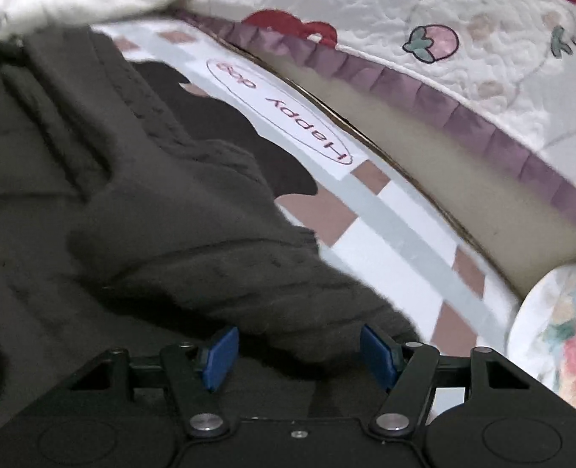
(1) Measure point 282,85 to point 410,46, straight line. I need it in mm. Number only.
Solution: 208
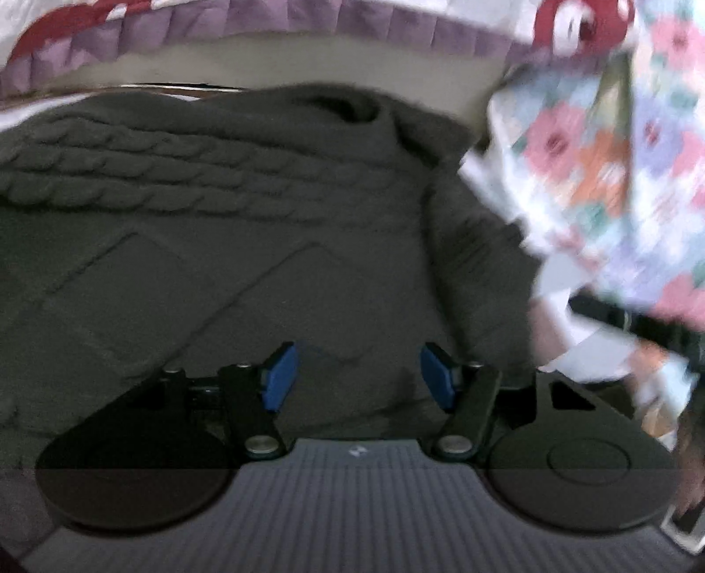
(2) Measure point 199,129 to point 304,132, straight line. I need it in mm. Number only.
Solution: 90
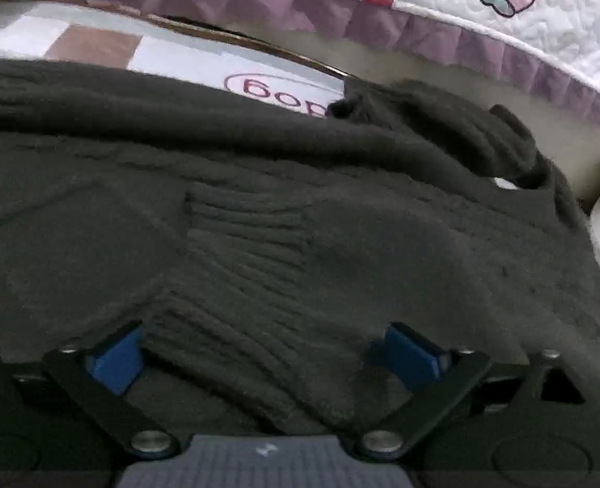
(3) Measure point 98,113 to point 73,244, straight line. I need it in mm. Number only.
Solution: 79
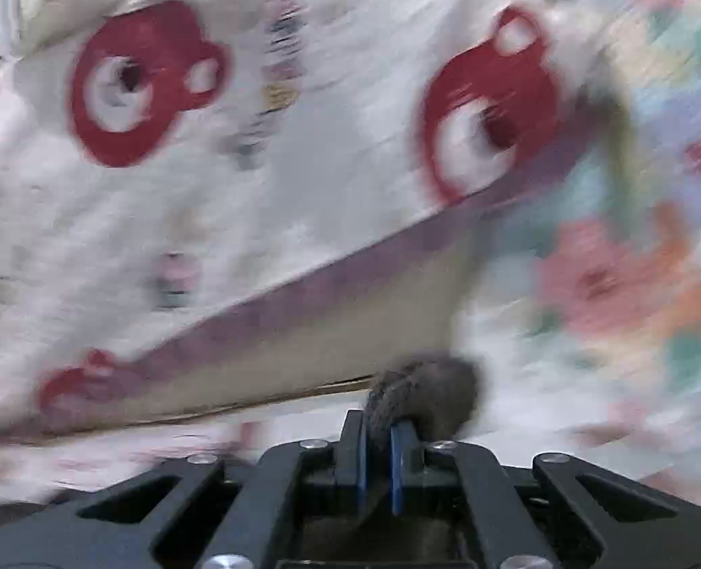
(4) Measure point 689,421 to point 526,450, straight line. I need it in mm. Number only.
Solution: 179
